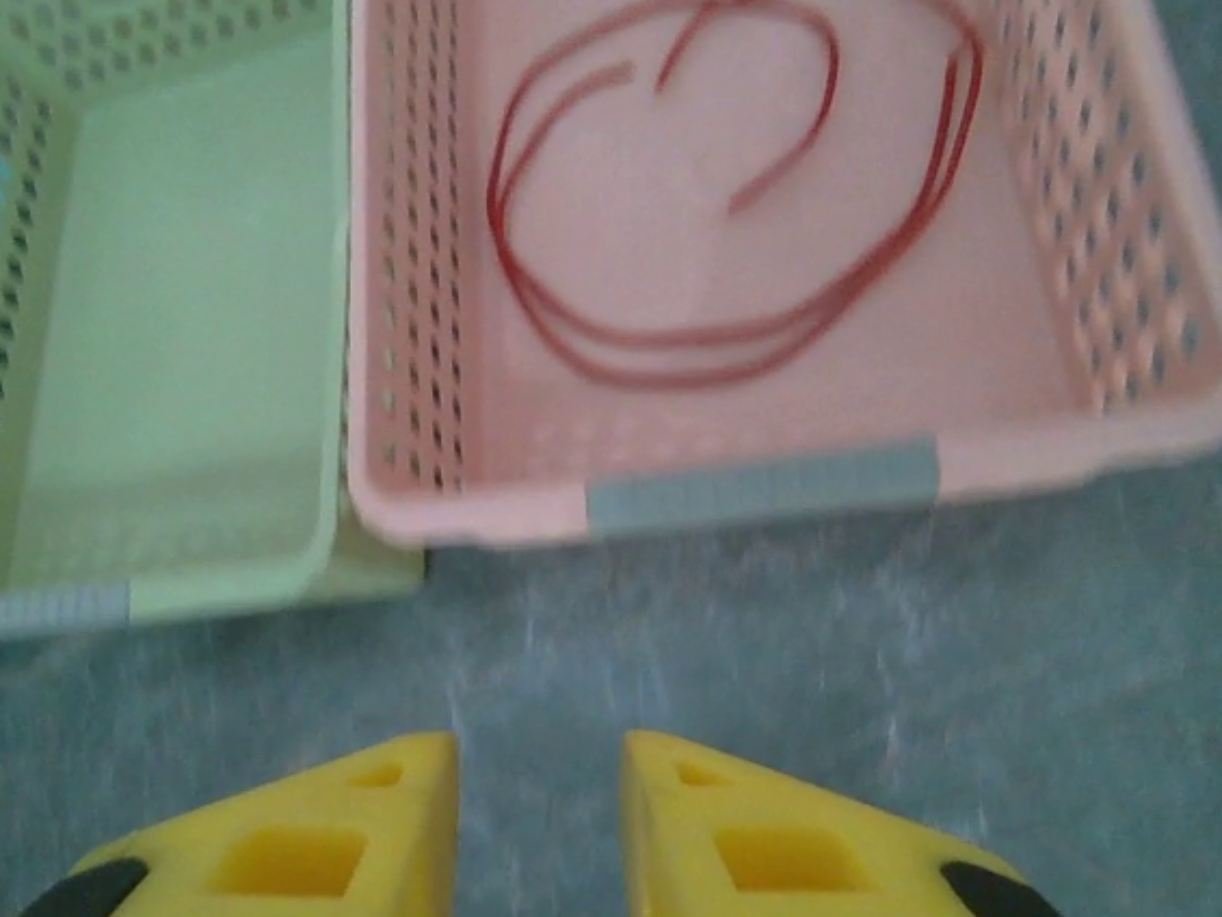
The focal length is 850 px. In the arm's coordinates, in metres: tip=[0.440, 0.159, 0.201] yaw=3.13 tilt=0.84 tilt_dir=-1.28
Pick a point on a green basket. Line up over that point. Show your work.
Green basket: pixel (89, 364)
Spot straight below the gripper: (732, 756)
Gap right in the picture ≈ -0.269 m
Gap up in the picture ≈ 0.166 m
Picture right, in the arm's axes = (cos(yaw), sin(yaw)) = (cos(3.13), sin(3.13)) = (-1.000, 0.012)
Picture up, in the arm's axes = (-sin(yaw), cos(yaw)) = (-0.012, -1.000)
Move = gap right × picture right + gap up × picture up = -0.269 × (-1.000, 0.012) + 0.166 × (-0.012, -1.000) = (0.267, -0.169) m
New position = tip + move = (0.440, 0.159) + (0.267, -0.169) = (0.707, -0.010) m
Distance to move = √(0.267² + (-0.169)²) = 0.316 m
Already lined up (within 0.02 m)? 0.316 ≥ 0.02, so no
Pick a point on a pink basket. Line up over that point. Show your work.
Pink basket: pixel (1037, 351)
Spot straight below the gripper: (732, 756)
Gap right in the picture ≈ 0.103 m
Gap up in the picture ≈ 0.117 m
Picture right, in the arm's axes = (cos(yaw), sin(yaw)) = (cos(3.13), sin(3.13)) = (-1.000, 0.012)
Picture up, in the arm's axes = (-sin(yaw), cos(yaw)) = (-0.012, -1.000)
Move = gap right × picture right + gap up × picture up = 0.103 × (-1.000, 0.012) + 0.117 × (-0.012, -1.000) = (-0.104, -0.116) m
New position = tip + move = (0.440, 0.159) + (-0.104, -0.116) = (0.336, 0.043) m
Distance to move = √((-0.104)² + (-0.116)²) = 0.156 m
Already lined up (within 0.02 m)? 0.156 ≥ 0.02, so no
